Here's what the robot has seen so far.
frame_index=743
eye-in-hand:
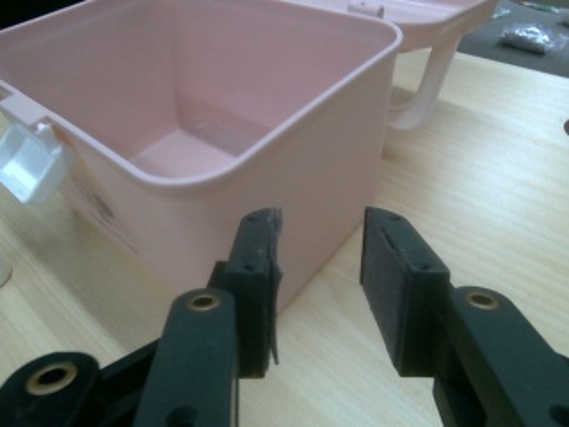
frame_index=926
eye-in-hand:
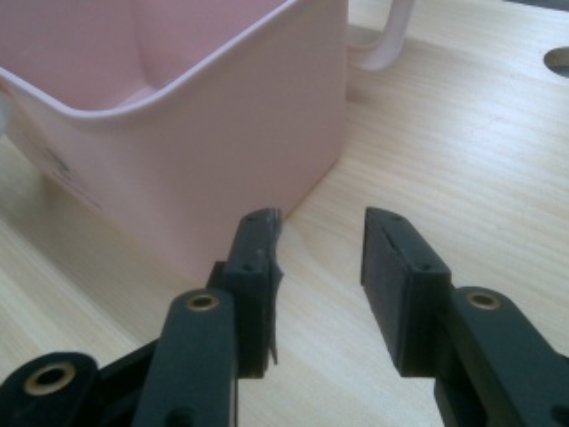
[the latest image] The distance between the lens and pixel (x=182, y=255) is 20 cm.
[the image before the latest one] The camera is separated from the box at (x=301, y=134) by 16 cm.
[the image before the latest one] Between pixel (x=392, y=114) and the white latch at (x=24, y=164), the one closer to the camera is the white latch at (x=24, y=164).
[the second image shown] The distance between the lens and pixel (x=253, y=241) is 9 cm.
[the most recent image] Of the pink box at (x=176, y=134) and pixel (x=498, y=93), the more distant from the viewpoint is pixel (x=498, y=93).
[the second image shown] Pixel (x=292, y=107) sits 19 cm from the camera.
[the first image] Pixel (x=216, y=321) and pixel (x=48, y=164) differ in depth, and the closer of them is pixel (x=216, y=321).
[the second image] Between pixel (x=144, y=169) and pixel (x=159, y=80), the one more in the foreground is pixel (x=144, y=169).
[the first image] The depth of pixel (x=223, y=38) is 29 cm.
